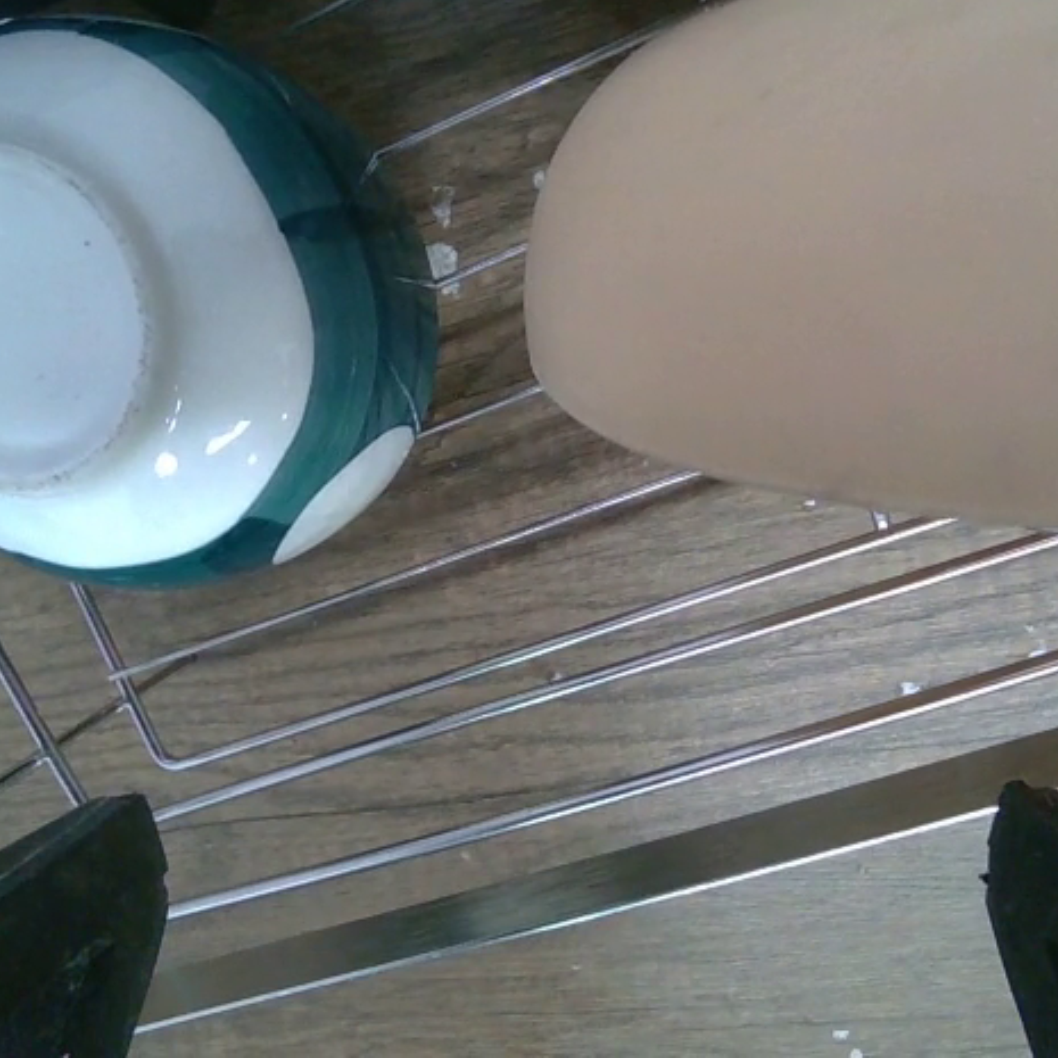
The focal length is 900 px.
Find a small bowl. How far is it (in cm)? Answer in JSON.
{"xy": [137, 319], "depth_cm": 14.4}
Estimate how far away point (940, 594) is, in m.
0.23
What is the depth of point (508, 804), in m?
0.26
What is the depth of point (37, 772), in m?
0.27
